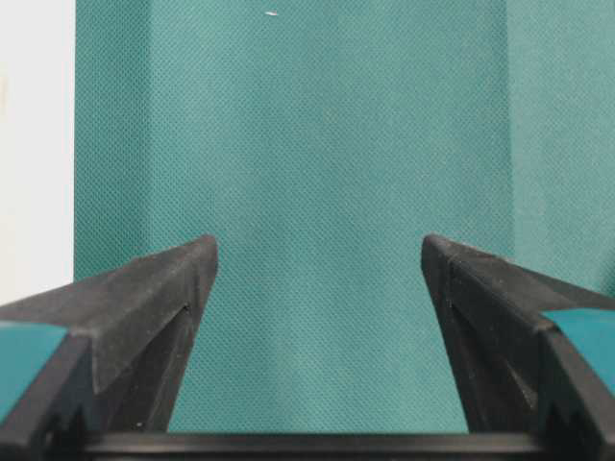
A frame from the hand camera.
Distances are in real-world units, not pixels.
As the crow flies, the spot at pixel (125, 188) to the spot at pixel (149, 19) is 62 millimeters.
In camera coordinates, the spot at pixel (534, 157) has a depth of 218 millimeters.
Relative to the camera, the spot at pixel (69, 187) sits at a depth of 174 millimeters.
